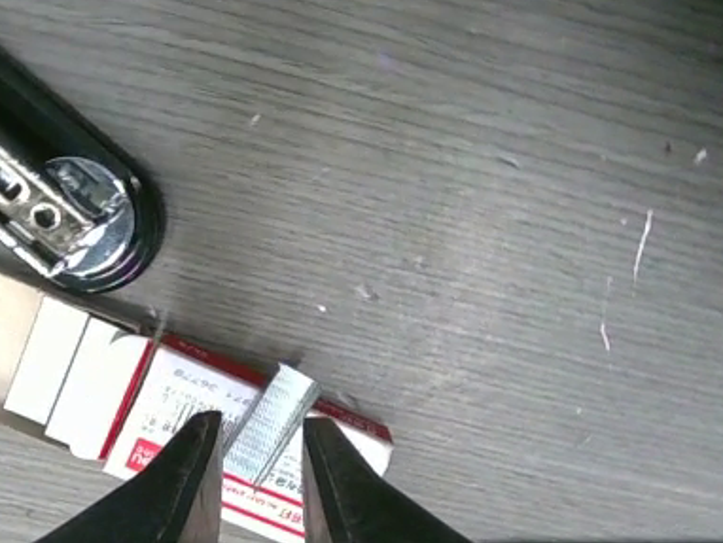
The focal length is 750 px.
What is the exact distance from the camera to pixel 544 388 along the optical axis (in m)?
0.212

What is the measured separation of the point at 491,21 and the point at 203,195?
81 millimetres

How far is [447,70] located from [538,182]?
0.120 ft

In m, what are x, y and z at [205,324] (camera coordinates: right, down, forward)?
(-0.042, 0.014, 0.195)

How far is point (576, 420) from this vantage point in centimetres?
21.5

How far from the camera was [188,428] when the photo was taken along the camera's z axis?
130 mm

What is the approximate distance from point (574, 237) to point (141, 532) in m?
0.151

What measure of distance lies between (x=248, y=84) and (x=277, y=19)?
1.6cm

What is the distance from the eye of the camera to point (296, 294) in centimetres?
19.6

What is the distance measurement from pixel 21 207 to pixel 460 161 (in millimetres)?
106

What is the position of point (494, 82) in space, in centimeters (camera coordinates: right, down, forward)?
(3.2, -4.6, 19.1)

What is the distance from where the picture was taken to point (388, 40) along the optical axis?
186mm

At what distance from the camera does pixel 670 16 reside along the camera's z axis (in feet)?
0.636

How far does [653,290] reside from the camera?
209mm

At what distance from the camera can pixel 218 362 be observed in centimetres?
19.1

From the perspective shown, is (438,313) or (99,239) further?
(438,313)

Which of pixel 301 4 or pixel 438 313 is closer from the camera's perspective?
pixel 301 4

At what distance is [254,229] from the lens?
7.52 inches

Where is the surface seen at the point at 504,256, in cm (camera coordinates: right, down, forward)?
(3.7, -0.4, 20.1)

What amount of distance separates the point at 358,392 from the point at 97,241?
8.0 centimetres
